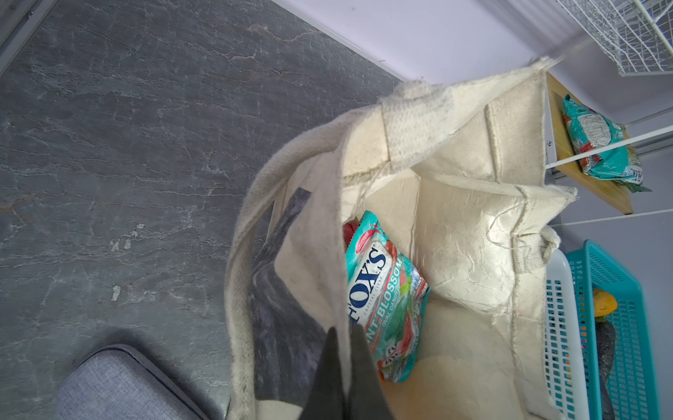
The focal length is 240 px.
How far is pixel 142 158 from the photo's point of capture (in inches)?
11.25

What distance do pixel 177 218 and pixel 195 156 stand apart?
0.261 feet

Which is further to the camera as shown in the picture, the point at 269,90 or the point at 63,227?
the point at 269,90

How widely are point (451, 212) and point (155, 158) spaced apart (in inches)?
14.49

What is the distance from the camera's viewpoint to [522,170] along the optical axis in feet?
0.66

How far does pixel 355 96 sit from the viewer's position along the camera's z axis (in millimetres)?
453

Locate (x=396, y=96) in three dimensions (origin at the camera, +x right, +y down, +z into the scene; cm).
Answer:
(2.4, -4.5, 10.1)

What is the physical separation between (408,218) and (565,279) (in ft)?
1.21

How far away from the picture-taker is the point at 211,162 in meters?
0.32

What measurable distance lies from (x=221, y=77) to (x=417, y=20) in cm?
36.7

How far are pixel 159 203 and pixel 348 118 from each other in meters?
0.29

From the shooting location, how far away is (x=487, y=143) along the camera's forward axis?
0.20 m

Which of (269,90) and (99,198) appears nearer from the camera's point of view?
(99,198)

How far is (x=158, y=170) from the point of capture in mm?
290

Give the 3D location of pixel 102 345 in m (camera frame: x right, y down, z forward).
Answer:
(-0.240, 0.130, 0.237)

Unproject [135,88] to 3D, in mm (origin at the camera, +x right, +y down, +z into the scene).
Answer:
(-260, -141, 299)

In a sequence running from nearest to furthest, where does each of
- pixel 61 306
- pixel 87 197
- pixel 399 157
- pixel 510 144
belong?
pixel 399 157 < pixel 510 144 < pixel 61 306 < pixel 87 197

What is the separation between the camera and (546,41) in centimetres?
44.7

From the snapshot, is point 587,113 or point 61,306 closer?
point 61,306

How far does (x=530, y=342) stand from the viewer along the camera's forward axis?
26.2 cm

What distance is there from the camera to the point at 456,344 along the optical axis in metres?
0.27

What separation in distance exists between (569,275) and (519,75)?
48.1cm

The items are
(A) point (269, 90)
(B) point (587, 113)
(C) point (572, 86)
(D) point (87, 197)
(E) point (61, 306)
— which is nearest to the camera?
(E) point (61, 306)
